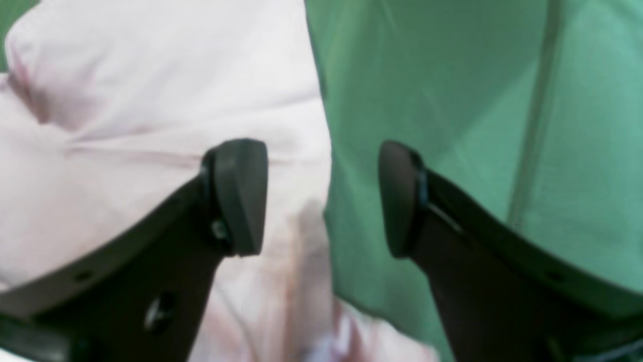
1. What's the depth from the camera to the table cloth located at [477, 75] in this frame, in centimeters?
18.2 centimeters
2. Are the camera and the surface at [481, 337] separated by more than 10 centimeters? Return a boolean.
false
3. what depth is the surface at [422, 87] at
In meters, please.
0.180 meters
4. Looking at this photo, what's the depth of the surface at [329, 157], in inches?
6.8 inches
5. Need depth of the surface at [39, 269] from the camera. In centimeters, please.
15.3 centimeters
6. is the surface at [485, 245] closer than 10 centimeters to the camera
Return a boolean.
true
